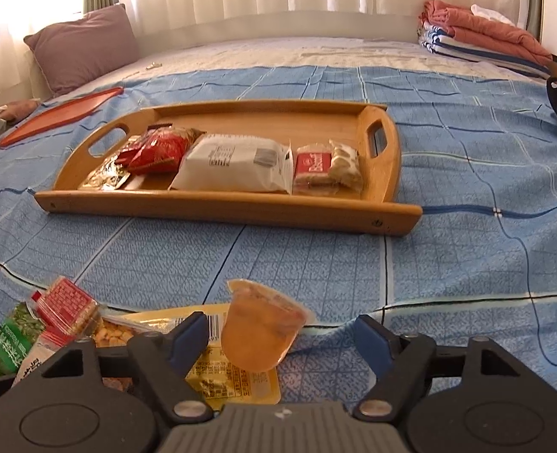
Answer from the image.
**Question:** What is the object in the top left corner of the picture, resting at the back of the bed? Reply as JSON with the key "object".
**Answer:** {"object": "mauve pillow"}

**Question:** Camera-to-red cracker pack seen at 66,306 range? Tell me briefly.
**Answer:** Depth: 173 millimeters.

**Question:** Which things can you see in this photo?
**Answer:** I can see a wooden tray, several snack packets, a small orange cup-shaped item, a pillow, folded fabrics, a blue bedcover and a black gripper.

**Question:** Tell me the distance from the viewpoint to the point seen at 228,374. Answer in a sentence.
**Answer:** That's 141 millimeters.

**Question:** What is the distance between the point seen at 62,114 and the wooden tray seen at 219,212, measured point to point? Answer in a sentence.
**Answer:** It's about 760 millimeters.

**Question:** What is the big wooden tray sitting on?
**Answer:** The wooden tray is sitting on a bed with a blue patterned cover.

